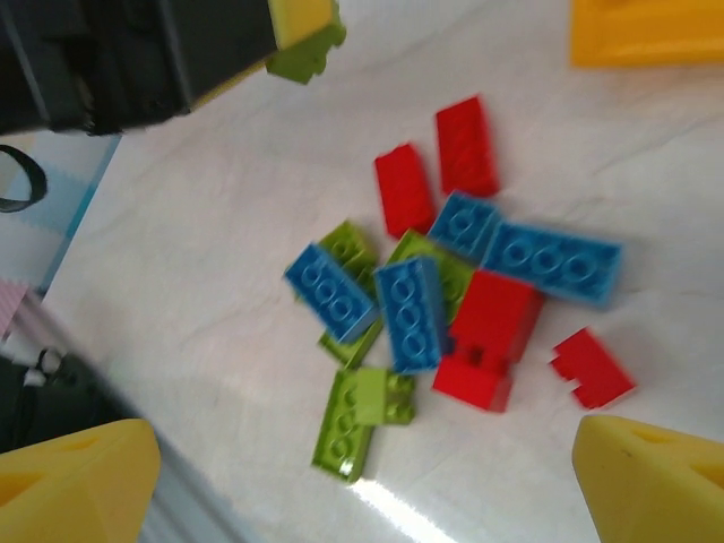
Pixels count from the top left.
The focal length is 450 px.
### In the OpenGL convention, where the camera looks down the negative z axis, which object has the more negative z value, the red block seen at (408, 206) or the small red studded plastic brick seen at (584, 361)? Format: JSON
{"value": "the red block"}

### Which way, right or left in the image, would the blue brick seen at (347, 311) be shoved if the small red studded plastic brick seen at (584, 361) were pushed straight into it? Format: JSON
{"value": "left"}

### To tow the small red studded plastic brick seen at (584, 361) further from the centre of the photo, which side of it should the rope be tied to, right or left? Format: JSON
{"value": "right"}

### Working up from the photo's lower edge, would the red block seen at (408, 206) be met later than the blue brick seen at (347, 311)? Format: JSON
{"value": "yes"}

